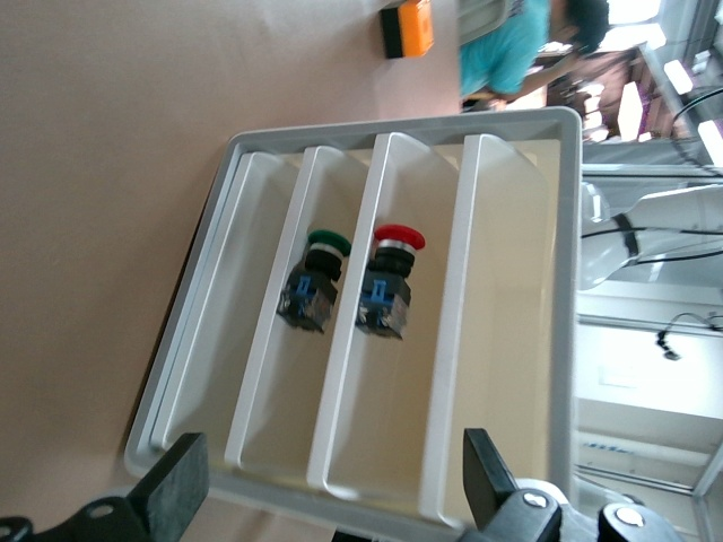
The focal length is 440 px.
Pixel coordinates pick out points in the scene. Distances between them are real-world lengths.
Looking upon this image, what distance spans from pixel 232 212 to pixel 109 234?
0.102 metres

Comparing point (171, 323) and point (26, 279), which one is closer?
point (26, 279)

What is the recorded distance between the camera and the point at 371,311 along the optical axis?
29.5cm

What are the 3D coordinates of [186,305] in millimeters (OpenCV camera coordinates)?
(-140, 23, 343)

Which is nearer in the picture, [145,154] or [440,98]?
[145,154]

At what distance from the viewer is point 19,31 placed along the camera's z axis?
234 millimetres

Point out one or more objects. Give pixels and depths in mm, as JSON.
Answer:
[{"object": "green-capped button", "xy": [319, 281], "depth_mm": 333}, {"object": "drawers", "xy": [334, 473], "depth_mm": 268}]

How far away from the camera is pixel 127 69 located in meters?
0.294

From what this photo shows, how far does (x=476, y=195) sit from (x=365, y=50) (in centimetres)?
47.1

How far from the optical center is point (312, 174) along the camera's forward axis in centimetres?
35.3

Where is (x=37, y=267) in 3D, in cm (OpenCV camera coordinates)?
(-19.0, -0.5, 25.1)

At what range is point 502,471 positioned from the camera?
4.72 inches

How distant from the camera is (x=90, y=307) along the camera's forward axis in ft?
0.931

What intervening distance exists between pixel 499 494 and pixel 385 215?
238 millimetres

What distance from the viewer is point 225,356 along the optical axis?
0.373 m

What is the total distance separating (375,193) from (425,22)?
0.546 metres

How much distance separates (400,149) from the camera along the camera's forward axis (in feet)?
1.100

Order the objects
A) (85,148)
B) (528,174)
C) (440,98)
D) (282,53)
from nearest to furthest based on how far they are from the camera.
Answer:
1. (85,148)
2. (528,174)
3. (282,53)
4. (440,98)
